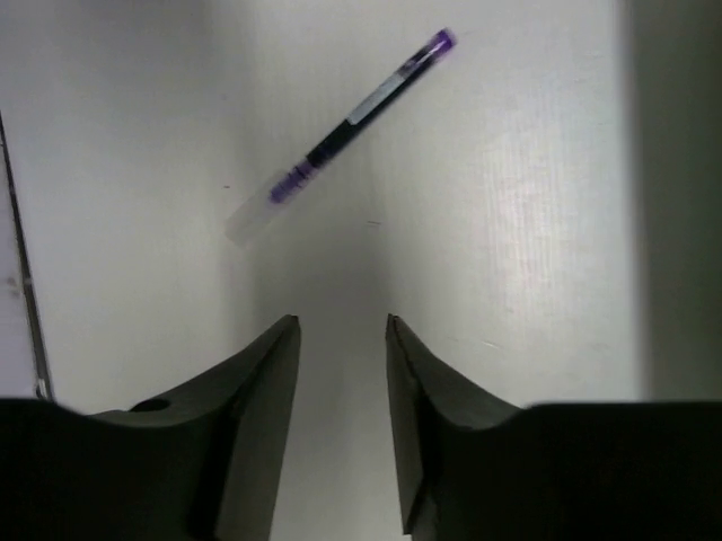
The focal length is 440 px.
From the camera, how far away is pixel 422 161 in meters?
0.211

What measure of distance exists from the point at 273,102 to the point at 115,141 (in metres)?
0.091

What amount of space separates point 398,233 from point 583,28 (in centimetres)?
12.1

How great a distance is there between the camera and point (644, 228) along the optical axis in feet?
0.655

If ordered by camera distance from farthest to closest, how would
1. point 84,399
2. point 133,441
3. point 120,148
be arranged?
point 84,399 > point 120,148 > point 133,441

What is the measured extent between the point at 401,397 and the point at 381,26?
177mm

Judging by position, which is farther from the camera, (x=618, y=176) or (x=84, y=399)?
(x=84, y=399)

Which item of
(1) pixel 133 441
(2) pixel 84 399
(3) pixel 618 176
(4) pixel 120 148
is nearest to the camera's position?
(1) pixel 133 441

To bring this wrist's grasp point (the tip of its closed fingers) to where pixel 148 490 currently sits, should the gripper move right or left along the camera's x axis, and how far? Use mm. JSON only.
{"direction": "left", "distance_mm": 19}

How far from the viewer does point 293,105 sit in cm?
21.7

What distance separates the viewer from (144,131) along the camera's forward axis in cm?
23.1

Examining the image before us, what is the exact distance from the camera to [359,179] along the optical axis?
0.712ft

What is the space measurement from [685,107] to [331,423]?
0.224 meters

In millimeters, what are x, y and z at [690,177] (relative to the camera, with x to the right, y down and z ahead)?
(146, -44, 194)

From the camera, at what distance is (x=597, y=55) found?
0.632ft

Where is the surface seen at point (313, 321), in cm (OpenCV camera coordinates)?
(-2.5, 2.3, 23.1)

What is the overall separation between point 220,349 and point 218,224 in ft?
0.224

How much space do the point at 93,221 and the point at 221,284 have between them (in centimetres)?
8.3

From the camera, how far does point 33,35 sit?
0.767ft

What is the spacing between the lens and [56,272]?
0.252 meters

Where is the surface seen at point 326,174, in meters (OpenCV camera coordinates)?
(-0.017, -0.051, 0.219)

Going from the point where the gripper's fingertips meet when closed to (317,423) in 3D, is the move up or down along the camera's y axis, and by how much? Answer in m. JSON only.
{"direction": "down", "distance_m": 0.063}

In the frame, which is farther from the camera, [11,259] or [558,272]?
[11,259]

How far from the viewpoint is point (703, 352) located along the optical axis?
203mm

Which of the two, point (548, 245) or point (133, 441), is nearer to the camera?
point (133, 441)

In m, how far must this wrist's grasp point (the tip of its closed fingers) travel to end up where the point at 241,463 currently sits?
0.074

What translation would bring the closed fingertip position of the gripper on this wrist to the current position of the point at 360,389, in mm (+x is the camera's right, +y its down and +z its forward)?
(6, 42, 83)
